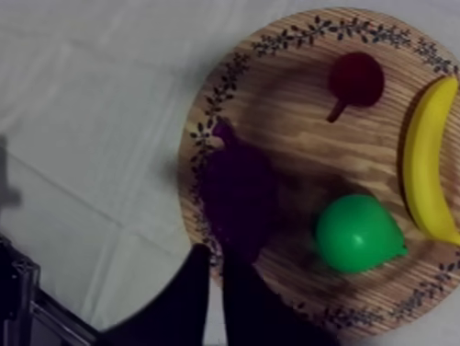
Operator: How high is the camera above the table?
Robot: 0.328 metres
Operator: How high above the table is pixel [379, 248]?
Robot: 0.057 metres
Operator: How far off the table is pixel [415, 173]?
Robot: 0.035 metres
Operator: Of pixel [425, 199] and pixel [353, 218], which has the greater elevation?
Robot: pixel [353, 218]
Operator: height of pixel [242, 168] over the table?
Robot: 0.042 metres
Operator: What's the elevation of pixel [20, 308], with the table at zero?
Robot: 0.025 metres
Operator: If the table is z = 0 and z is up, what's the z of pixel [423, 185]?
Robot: 0.035 metres
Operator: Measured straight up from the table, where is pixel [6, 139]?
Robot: 0.000 metres
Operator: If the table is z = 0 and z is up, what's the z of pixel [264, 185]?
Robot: 0.036 metres
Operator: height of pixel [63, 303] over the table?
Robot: 0.000 metres
